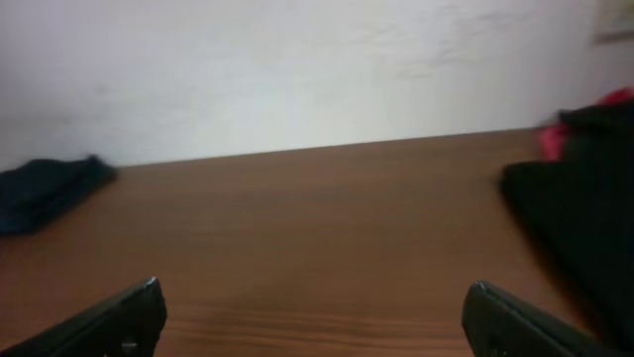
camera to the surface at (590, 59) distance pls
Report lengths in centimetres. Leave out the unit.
50.5

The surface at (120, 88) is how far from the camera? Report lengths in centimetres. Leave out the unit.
64.6

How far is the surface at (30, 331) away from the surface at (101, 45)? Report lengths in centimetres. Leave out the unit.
50.5

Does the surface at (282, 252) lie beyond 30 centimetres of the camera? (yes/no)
Yes

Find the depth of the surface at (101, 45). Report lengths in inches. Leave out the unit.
23.9

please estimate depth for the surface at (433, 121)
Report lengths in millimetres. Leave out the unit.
586

